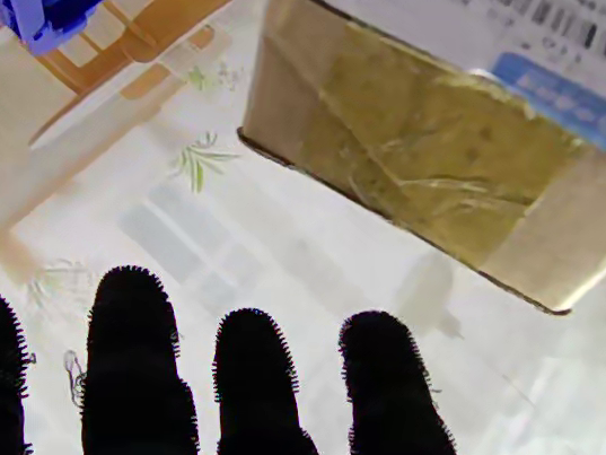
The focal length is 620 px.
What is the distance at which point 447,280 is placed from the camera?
2.550ft

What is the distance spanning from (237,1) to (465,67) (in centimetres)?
72.6

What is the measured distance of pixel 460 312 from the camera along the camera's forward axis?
2.532 feet

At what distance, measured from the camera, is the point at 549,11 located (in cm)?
12.4

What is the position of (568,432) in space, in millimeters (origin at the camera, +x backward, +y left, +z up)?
(-790, -332, -256)

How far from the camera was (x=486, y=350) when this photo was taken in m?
0.771

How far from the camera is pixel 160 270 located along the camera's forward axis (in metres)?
0.647

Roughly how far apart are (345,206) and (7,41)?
0.428 m

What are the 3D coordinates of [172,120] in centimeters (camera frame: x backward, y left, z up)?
(-70.0, 15.0, 12.3)

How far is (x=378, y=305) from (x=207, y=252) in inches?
8.27

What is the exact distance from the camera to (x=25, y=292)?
0.605 meters

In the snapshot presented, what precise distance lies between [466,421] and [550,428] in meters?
0.128

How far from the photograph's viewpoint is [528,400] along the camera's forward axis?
776 mm

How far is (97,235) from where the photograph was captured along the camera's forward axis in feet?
2.093

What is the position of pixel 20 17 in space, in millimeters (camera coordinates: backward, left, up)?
(-250, 117, 88)

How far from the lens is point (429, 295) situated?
0.760m

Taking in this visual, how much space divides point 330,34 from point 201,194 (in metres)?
0.580

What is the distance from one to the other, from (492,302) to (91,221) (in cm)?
49.7

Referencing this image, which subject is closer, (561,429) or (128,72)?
(128,72)
